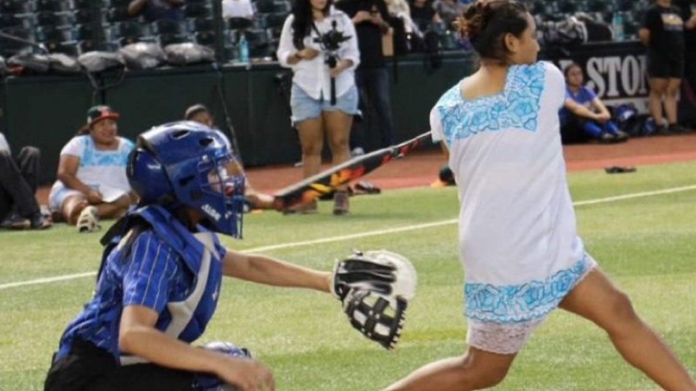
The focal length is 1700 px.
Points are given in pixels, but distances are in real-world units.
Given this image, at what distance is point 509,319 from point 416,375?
500 millimetres

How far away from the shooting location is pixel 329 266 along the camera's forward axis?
37.3 feet

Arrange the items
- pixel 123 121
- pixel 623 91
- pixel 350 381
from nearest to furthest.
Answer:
pixel 350 381
pixel 123 121
pixel 623 91

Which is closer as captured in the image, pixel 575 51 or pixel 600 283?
pixel 600 283

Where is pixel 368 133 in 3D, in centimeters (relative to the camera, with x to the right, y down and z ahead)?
(25, -78, 2125)

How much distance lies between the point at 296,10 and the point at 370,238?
3066 millimetres

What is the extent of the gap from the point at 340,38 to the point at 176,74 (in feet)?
17.8

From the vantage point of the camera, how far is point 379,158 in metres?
6.29

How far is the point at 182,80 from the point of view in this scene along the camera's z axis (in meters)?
20.2

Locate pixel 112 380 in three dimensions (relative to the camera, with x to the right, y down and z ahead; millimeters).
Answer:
(-701, 551, 5093)

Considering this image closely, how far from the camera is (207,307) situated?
516 cm

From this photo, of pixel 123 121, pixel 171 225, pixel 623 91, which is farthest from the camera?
pixel 623 91

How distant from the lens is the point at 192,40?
21.3 meters

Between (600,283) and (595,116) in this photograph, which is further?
(595,116)

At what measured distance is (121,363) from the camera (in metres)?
5.14

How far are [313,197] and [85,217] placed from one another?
342 inches

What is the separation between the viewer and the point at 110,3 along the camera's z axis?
857 inches

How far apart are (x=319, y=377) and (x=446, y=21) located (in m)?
16.3

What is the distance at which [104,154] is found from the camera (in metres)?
15.5

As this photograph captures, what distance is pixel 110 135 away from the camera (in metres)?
15.4

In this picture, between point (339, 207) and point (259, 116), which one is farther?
point (259, 116)

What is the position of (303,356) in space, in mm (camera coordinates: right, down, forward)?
(-216, 785, 8279)

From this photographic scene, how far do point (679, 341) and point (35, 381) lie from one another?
3.06m
